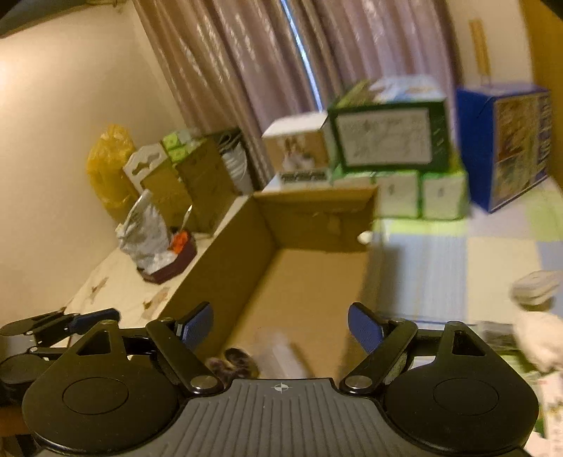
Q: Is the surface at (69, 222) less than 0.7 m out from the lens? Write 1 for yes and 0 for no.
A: 0
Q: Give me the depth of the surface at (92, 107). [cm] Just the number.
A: 119.0
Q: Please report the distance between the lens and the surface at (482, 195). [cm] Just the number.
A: 38.7
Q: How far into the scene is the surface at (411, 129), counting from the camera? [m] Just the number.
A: 0.352
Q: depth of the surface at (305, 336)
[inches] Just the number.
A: 13.8
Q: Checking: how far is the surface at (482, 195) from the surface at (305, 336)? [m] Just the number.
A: 0.414
